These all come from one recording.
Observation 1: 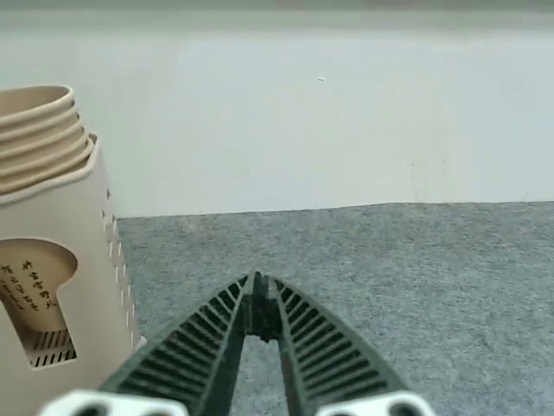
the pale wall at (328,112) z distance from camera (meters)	0.444
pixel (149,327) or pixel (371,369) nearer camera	pixel (371,369)
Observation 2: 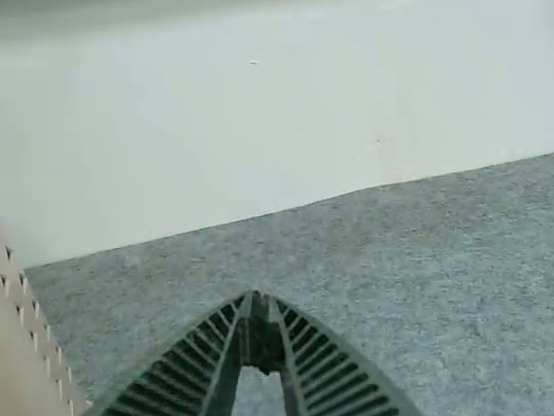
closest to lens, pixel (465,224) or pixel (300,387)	pixel (300,387)
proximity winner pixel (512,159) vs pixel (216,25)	pixel (216,25)
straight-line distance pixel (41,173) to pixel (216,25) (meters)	0.212
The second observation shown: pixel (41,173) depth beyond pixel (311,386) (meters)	0.349
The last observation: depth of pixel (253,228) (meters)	0.476
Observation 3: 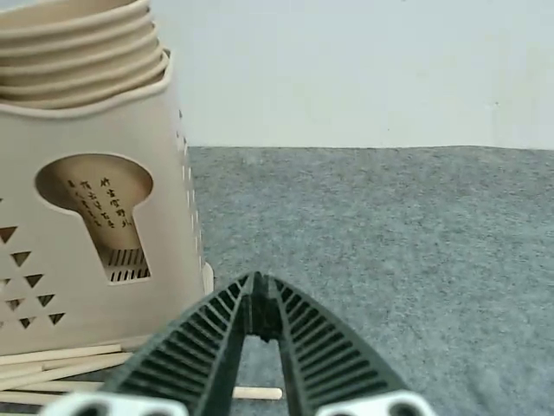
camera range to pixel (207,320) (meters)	0.103
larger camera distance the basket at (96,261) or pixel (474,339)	pixel (474,339)
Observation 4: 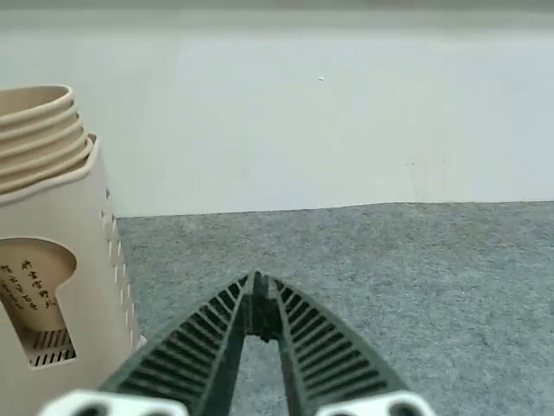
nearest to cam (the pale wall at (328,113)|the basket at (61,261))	basket
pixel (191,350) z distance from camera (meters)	0.093
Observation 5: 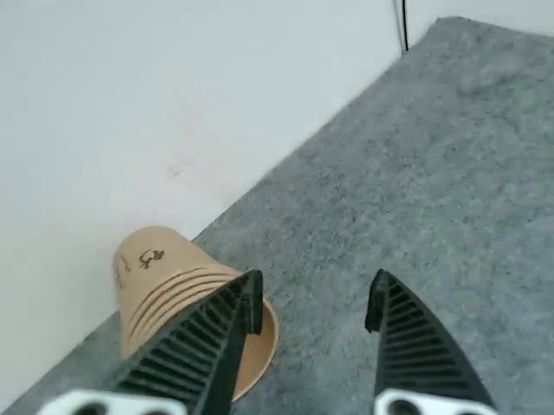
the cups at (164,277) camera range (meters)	0.205
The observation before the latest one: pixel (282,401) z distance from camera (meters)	0.247
